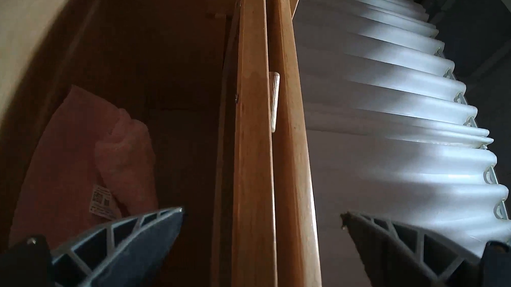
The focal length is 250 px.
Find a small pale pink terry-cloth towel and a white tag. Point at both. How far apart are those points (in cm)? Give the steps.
Small pale pink terry-cloth towel: pixel (63, 174), depth ≈ 21.1 cm
White tag: pixel (103, 206), depth ≈ 24.7 cm
Difference in the image plane ≈ 4.2 cm
Depth difference = 24.7 - 21.1 = 3.6 cm
Distance = √(difference in the image plane² + depth difference²) = √(4.2² + 3.6²) = 5.5 cm
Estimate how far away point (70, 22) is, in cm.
21.6
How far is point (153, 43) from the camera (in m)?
0.344
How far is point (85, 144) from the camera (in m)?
0.240
